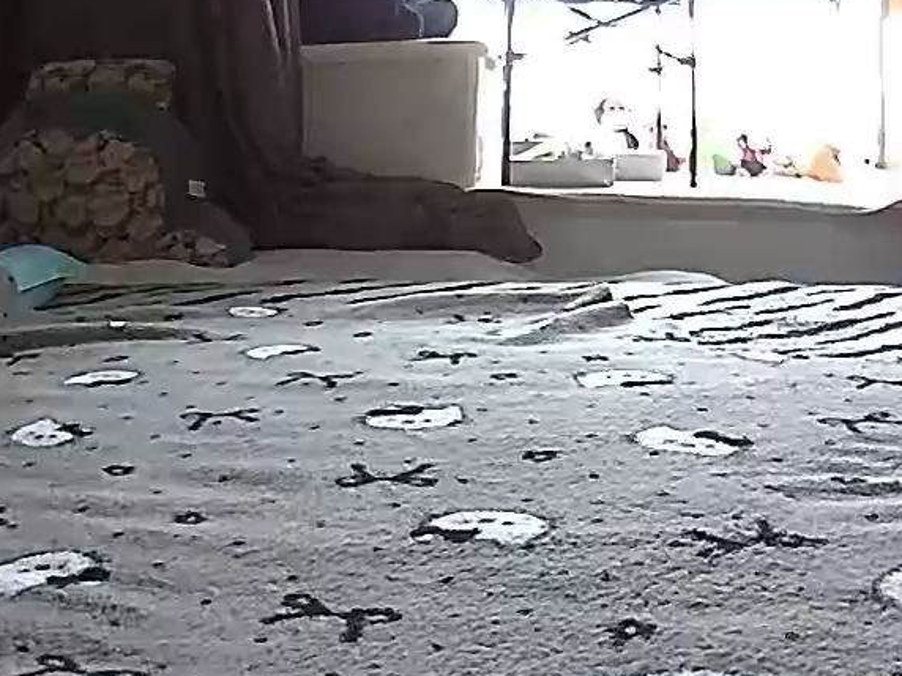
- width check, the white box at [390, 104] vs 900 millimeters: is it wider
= No
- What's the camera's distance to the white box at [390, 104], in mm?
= 1877
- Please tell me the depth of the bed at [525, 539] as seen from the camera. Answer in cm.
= 66.5
